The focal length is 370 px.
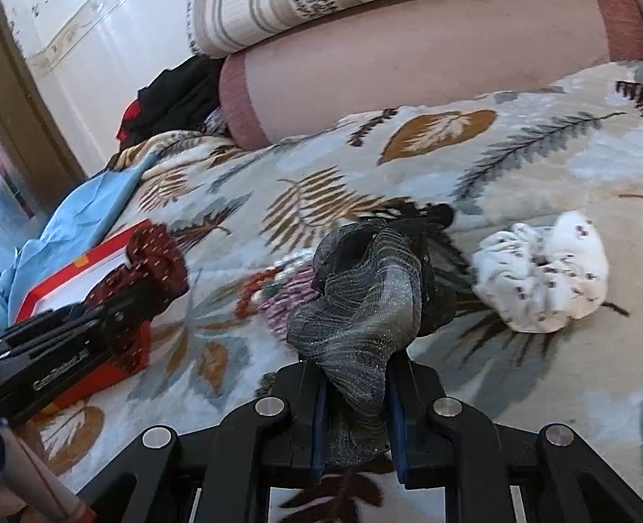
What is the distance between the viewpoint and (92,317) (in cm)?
16.3

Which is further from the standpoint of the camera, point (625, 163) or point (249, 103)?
point (249, 103)

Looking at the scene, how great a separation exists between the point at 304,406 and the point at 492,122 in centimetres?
40.8

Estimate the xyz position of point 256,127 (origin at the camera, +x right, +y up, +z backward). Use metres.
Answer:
(-0.125, 0.246, -0.648)

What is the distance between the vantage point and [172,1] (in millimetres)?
762

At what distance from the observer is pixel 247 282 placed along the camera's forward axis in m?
0.332

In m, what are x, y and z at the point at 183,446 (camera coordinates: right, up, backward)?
(-0.031, -0.040, -0.070)

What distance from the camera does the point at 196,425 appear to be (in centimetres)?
22.8

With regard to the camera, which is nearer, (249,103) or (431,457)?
(431,457)

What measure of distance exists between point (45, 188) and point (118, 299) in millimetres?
1272

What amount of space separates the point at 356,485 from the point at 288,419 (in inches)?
4.71

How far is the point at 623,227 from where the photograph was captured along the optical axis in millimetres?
196

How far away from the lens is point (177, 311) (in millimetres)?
337

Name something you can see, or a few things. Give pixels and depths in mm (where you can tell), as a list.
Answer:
- white flowered scrunchie [545,279]: 170 mm
- box [77,282]: 464 mm
- grey mesh scrunchie [359,300]

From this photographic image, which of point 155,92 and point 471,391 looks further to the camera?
point 155,92

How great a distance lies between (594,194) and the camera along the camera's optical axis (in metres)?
0.231

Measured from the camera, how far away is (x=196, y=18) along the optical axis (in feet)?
1.777

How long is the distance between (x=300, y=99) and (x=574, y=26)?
0.474 metres
